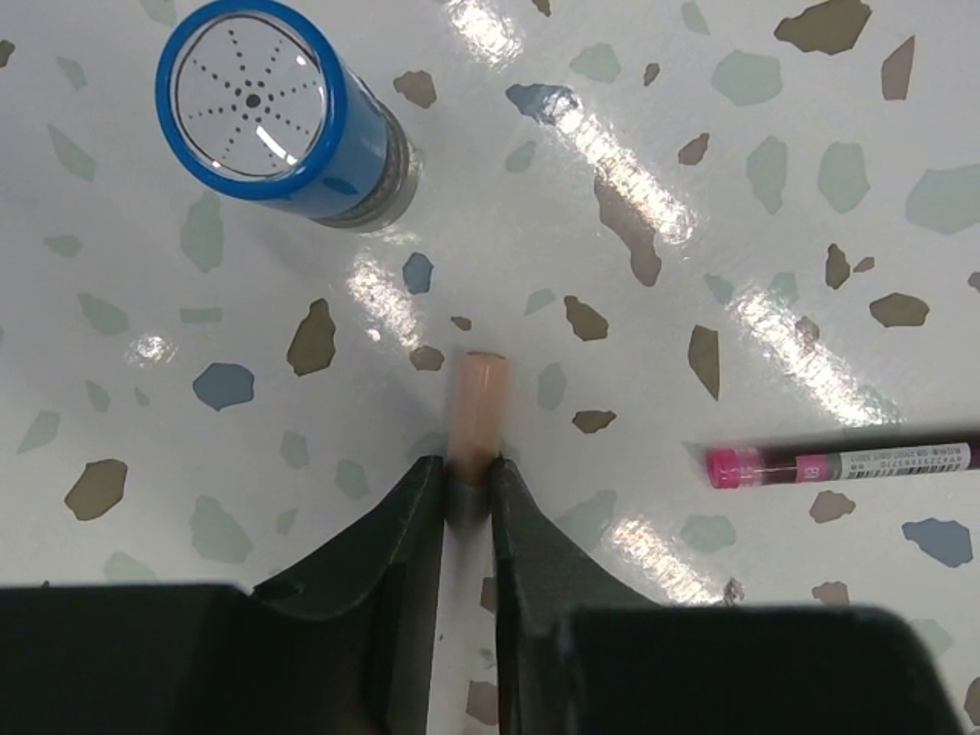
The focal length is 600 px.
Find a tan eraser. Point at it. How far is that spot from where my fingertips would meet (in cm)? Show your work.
Where the fingertips would meet: at (466, 471), depth ≈ 14.8 cm
Tan eraser: at (481, 389), depth ≈ 14.4 cm
Ahead = object depth - fingertip depth = 14.4 - 14.8 = -0.4 cm
Right of the fingertips ≈ 0.4 cm
Down from the fingertips ≈ -2.0 cm
Straight-line distance = √(ahead² + right² + down²) = √((-0.4)² + 0.4² + (-2.0)²) = 2.1 cm
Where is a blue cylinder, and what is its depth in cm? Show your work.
Location: (264, 114)
Opposite edges: (211, 186), (347, 68)
Apparent size = √((347 - 211)² + (186 - 68)²) = 180 px
True size ≈ 2.5 cm
Depth = focal length · true size / apparent size = 600 · 2.5 / 180 = 8.3 cm
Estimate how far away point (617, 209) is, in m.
0.14
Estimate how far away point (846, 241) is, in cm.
14.1
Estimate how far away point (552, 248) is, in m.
0.14
